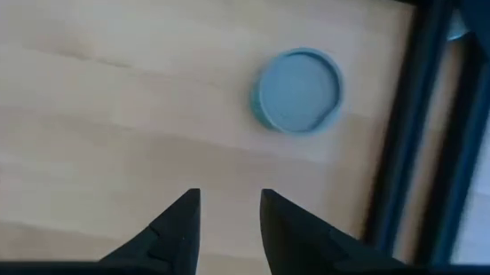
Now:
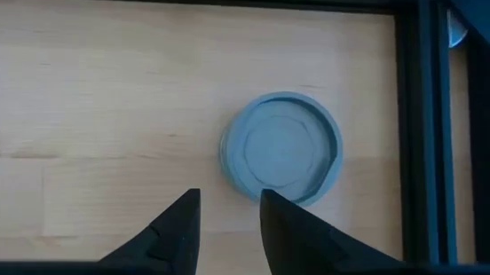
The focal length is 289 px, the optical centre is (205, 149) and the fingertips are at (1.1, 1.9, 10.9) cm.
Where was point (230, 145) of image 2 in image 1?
[261, 84]
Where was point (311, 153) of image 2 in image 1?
[320, 98]
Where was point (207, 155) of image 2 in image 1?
[239, 88]
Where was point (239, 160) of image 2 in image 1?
[265, 93]
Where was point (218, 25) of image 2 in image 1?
out of view
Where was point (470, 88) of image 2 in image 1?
[458, 78]
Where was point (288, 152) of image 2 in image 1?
[302, 94]
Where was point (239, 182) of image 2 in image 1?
[261, 111]
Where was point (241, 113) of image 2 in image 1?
[273, 61]
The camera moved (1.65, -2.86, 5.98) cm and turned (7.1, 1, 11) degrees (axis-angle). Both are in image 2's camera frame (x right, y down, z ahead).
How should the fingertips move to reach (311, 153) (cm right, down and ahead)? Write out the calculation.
Same point in image 1: (320, 98)
Lens distortion: small
With the camera's turn undone = (320, 98) rotated by (-7.1, -1, -11) degrees = (304, 114)
Parallax in y = 114 - 153 = -39 px
Pixels from centre = 114 - 149 = -35 px
Depth = (focal length * move down - pixels from centre * move ahead) / parallax = (289 * (-2.86) - (-35) * 5.98) / (-39) = (-826.54 - (-209.3)) / (-39) = -617.24 / (-39) = 15.8 cm
Right of the camera = (x - centre x) * depth / focal length = (311 - 205) * 15.8 / 289 = 5.8 cm
Down from the camera = (y - centre y) * depth / focal length = (153 - 149) * 15.8 / 289 = 0.2 cm
Offset = (right, down, depth) - fingertips = (5.8, 0.2, 15.8) - (1.1, 1.9, 10.9) = (4.7, -1.7, 4.9) cm
Between the fingers? no
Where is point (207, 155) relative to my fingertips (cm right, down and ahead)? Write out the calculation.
Same point in image 1: (239, 88)
Lens distortion: small
With the camera's turn undone = (239, 88) rotated by (-7.1, -1, -11) degrees = (225, 120)
Parallax in y = 120 - 155 = -35 px
Pixels from centre = 120 - 149 = -29 px
Depth = (focal length * move down - pixels from centre * move ahead) / parallax = (289 * (-2.86) - (-29) * 5.98) / (-35) = (-826.54 - (-173.42)) / (-35) = -653.12 / (-35) = 18.7 cm
Right of the camera = (x - centre x) * depth / focal length = (207 - 205) * 18.7 / 289 = 0.1 cm
Down from the camera = (y - centre y) * depth / focal length = (155 - 149) * 18.7 / 289 = 0.4 cm
Offset = (right, down, depth) - fingertips = (0.1, 0.4, 18.7) - (1.1, 1.9, 10.9) = (-1.0, -1.5, 7.8) cm
Between the fingers? no
